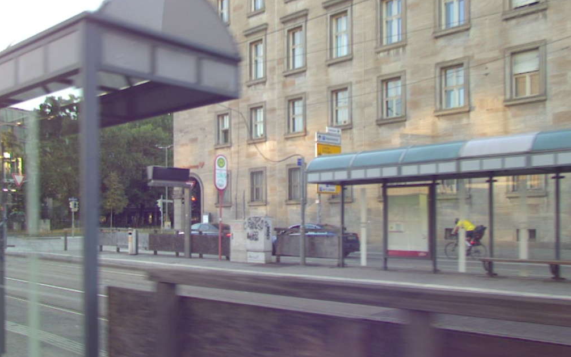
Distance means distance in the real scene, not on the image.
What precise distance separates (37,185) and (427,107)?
27727 mm

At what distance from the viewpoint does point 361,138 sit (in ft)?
106

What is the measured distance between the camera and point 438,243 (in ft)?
46.6

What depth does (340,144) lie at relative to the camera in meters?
31.6

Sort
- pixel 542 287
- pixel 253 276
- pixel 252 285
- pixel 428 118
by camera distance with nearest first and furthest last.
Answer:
pixel 542 287 < pixel 252 285 < pixel 253 276 < pixel 428 118

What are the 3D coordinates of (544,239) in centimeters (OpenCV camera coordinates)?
(1116, 261, 2586)

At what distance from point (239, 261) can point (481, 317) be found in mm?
10380

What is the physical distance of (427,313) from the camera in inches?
371

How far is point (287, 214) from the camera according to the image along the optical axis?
117 feet

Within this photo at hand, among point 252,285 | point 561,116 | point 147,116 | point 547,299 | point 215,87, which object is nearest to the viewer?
point 215,87

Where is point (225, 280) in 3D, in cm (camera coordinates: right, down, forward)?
(-155, 255, 1433)

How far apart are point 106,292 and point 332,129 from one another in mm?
20653

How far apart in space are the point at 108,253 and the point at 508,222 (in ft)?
85.2

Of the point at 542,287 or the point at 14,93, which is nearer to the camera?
the point at 14,93

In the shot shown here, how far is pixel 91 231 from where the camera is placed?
3300 millimetres

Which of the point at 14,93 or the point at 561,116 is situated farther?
the point at 561,116

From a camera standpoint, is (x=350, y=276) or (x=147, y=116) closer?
(x=147, y=116)

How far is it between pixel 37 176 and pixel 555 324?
753 centimetres

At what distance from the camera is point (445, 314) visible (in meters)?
9.26

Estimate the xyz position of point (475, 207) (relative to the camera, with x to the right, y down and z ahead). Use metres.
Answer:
(8.91, 1.37, 27.86)

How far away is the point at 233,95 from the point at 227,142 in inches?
1442

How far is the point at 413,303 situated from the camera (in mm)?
10611

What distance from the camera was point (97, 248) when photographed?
10.8 ft
